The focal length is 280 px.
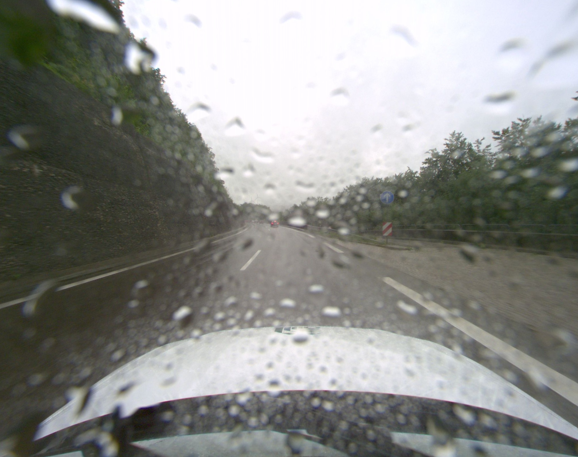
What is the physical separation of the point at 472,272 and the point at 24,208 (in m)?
12.7

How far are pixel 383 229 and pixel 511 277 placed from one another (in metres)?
8.83

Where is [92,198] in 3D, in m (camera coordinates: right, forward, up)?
(-7.68, 11.06, 1.18)

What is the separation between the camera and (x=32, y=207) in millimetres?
8211

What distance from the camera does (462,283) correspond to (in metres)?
6.49

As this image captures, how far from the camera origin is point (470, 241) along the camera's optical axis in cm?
1744

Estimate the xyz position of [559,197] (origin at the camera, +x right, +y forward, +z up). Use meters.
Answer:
(14.85, 14.98, 1.71)

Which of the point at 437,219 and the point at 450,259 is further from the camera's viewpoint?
the point at 437,219

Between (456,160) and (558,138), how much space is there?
599 inches

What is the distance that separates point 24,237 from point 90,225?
273 cm

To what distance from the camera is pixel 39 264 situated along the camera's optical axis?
7.92 meters

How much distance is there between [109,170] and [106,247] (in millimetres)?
3869

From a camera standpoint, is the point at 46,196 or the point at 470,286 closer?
the point at 470,286

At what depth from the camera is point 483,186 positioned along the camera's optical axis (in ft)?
73.4

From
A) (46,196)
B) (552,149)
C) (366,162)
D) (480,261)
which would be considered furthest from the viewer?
(552,149)

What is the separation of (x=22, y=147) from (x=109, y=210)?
3.76m

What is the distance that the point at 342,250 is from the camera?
13612 millimetres

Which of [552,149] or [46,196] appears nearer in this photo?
[46,196]

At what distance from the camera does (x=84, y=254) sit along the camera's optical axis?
9757mm

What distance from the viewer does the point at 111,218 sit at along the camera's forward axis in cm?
1189

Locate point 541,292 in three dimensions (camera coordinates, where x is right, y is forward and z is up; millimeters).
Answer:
(5160, 5638, -1284)

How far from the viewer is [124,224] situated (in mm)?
12472

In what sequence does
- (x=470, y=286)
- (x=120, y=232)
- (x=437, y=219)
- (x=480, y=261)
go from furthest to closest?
1. (x=437, y=219)
2. (x=120, y=232)
3. (x=480, y=261)
4. (x=470, y=286)
